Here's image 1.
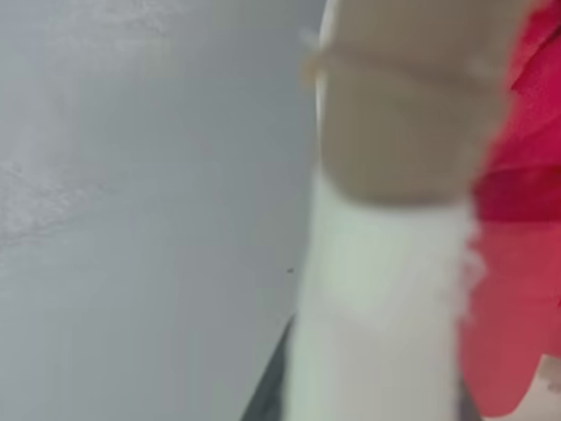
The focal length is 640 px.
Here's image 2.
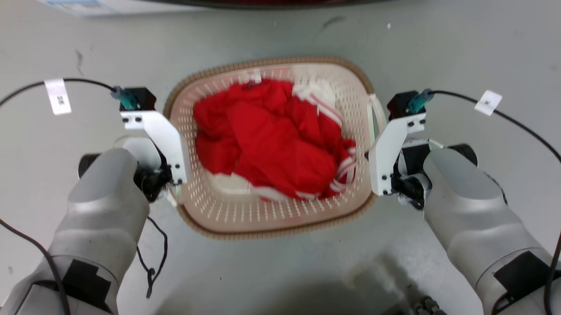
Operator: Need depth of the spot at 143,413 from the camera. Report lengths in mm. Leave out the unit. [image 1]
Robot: 240
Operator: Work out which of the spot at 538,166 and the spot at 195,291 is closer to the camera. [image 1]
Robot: spot at 538,166
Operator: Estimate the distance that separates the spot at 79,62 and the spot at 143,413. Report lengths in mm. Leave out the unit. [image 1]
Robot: 124
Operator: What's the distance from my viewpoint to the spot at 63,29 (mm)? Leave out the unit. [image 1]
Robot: 210
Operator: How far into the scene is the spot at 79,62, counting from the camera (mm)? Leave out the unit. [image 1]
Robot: 213
